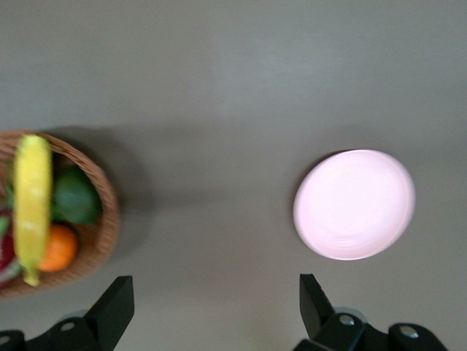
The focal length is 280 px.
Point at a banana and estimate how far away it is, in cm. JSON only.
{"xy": [33, 180], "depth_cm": 37.0}
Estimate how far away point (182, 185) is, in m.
0.478
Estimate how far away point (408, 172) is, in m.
0.486
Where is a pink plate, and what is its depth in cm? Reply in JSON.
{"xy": [354, 205], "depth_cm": 49.1}
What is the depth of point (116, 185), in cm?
47.4
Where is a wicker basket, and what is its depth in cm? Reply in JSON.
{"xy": [98, 238], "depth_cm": 45.8}
